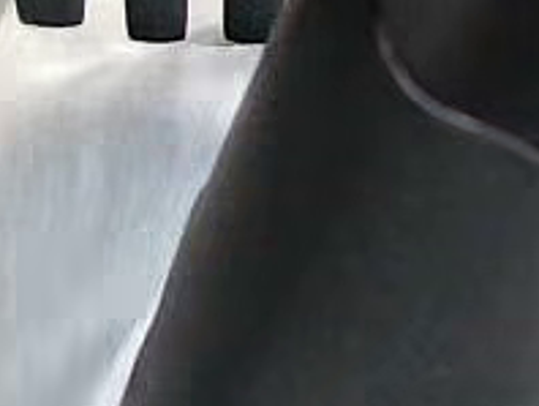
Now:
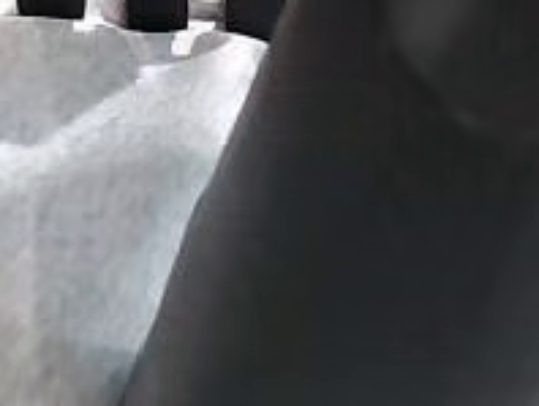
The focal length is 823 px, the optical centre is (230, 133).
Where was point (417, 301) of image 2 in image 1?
on the gripper
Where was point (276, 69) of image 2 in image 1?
on the gripper
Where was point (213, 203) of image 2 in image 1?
on the gripper
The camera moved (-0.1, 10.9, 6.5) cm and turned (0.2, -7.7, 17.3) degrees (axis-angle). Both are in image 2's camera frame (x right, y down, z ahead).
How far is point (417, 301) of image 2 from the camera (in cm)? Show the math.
Same point in image 1: it moves with the camera, so can't triangulate
Depth ≈ 6.0 cm
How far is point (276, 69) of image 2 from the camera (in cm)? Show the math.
Same point in image 1: it moves with the camera, so can't triangulate
Depth ≈ 6.1 cm
